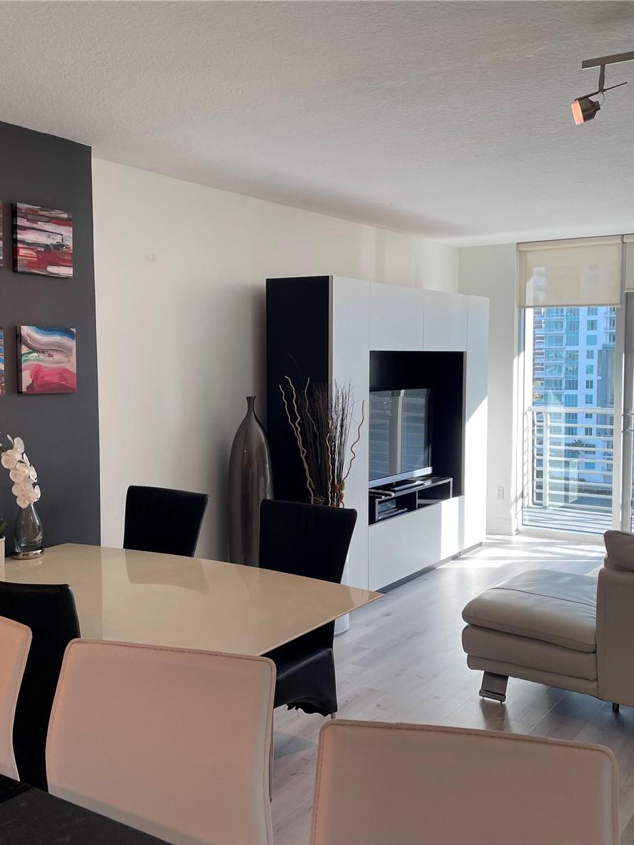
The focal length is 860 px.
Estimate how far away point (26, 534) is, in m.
3.638
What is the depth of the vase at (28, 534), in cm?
370.5
